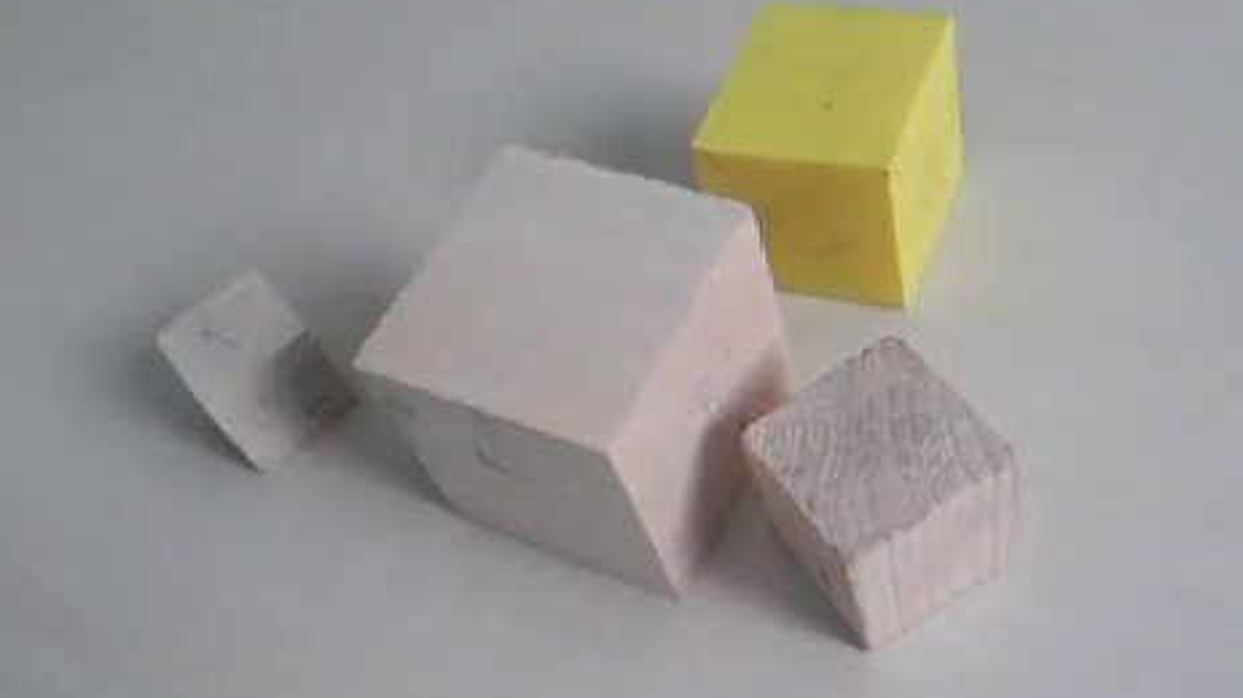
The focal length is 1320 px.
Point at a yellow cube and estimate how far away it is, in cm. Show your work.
Pixel: (830, 132)
Edges: (817, 294), (839, 10)
Span in pixels = √((839 − 817)² + (294 − 10)²) = 285 px
Physical span ≈ 8.3 cm
Depth = focal length × physical span ÷ span in pixels = 1320 × 8.3 ÷ 285 = 38.4 cm
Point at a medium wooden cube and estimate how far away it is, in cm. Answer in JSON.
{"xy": [578, 355], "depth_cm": 32.7}
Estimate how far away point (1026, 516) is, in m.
0.363
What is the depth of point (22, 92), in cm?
58.9
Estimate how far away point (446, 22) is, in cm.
53.7
